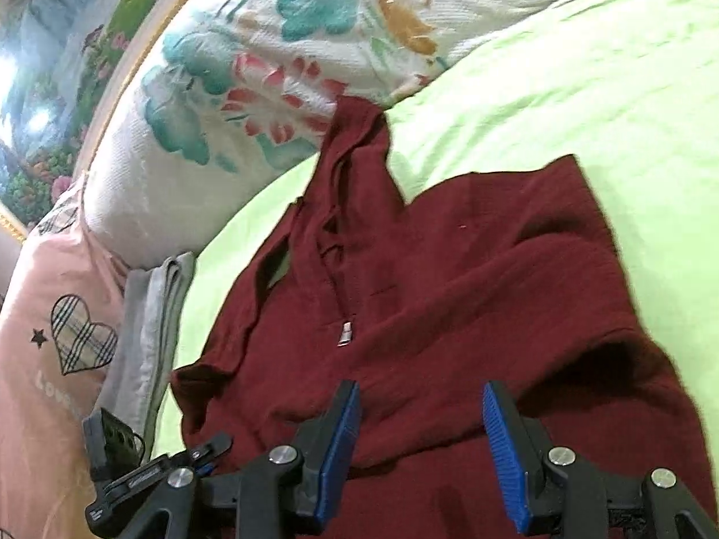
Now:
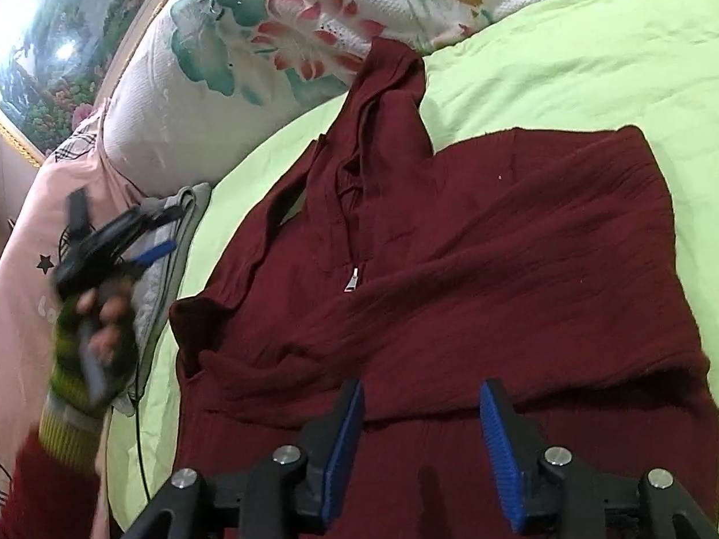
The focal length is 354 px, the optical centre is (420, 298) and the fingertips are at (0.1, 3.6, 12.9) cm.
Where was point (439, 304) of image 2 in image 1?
[428, 346]
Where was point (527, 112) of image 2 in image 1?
[491, 153]
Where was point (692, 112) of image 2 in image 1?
[643, 127]
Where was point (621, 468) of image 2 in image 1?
[620, 467]
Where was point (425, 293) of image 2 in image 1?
[413, 336]
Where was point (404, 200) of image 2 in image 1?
[383, 253]
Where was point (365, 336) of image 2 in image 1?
[364, 384]
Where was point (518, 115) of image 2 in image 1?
[482, 156]
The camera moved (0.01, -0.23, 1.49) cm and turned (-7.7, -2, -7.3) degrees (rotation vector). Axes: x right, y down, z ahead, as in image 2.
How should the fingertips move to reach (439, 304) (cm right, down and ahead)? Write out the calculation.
Match in image 1: (428, 346)
Lens distortion: small
With the camera's turn undone = (428, 346) rotated by (7.7, 2, 7.3) degrees = (437, 300)
Disparity in y = 300 − 304 = -4 px, too small to triangulate
Estimated depth ≈ 20.4 cm
Right of the camera = (x − centre x) × depth ÷ focal length = (439 − 420) × 20.4 ÷ 354 = 1.1 cm
Down from the camera = (y − centre y) × depth ÷ focal length = (304 − 298) × 20.4 ÷ 354 = 0.3 cm
From the fingertips = (right, down, depth) − fingertips = (1.1, 0.3, 20.4) − (0.1, 3.6, 12.9) = (1.0, -3.3, 7.5) cm
Between the fingers? no
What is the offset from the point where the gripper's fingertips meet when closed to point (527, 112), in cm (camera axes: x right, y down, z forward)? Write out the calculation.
Match in image 1: (491, 153)
Lens distortion: too large to triangulate
Estimated depth ≈ 27.0 cm
Right of the camera ≈ 9.4 cm
Down from the camera ≈ -16.3 cm
From the fingertips = (right, down, depth) − fingertips = (9.4, -16.3, 27.0) − (0.1, 3.6, 12.9) = (9.3, -19.9, 14.1) cm
Between the fingers? no
